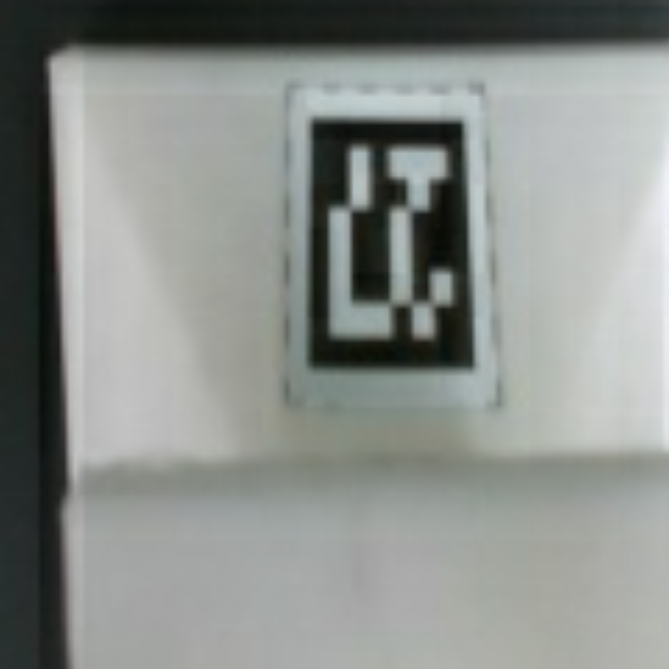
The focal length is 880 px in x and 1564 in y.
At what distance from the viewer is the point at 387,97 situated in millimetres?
116

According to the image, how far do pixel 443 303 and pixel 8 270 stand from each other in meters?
0.062

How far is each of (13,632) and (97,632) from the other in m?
0.074

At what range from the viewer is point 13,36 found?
0.124 metres

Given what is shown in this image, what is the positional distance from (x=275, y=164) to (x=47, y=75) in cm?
3.5

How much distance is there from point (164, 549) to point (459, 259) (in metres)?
0.057

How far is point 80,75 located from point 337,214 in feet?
0.113

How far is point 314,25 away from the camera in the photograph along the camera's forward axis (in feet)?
0.409

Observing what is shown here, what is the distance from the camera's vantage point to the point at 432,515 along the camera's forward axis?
0.069 m

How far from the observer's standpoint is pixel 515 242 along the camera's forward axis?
0.116 metres

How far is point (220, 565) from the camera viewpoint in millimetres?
68

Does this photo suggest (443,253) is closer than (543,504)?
No

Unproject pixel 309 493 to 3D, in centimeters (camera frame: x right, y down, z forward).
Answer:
(-0.2, 0.7, 6.9)

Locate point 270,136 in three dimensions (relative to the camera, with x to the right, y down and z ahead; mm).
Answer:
(-8, -15, 115)

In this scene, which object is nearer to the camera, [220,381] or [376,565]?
[376,565]

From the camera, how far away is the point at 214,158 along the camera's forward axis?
0.115 metres

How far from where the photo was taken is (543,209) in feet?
0.381

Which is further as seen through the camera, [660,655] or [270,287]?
[270,287]

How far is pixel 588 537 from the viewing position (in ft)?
0.227

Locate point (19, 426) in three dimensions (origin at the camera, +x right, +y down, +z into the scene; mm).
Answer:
(-46, 8, 131)

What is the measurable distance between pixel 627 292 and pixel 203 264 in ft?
0.186
